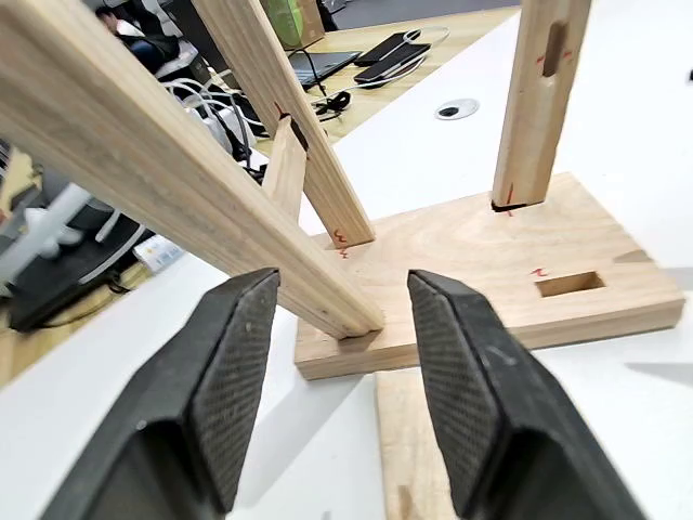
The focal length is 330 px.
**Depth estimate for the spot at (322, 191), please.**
0.251 m

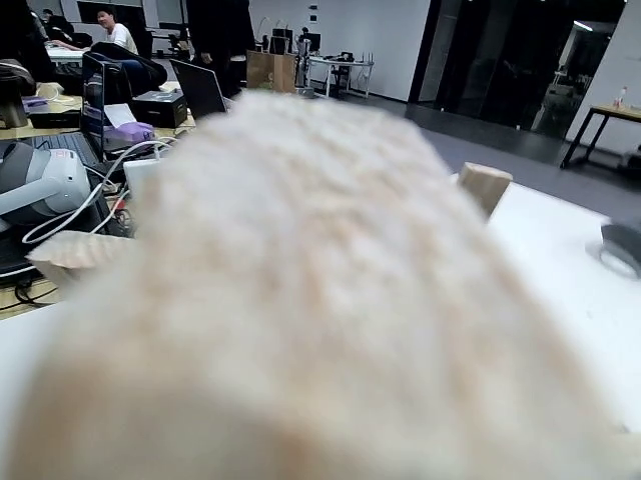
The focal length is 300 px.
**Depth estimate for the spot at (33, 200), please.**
0.439 m

